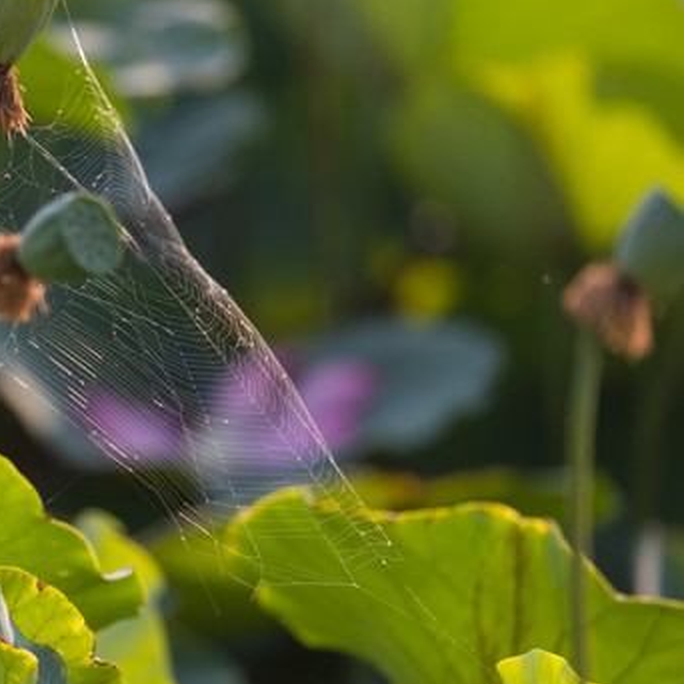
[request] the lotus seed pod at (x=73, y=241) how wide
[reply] approximately 0.07 metres
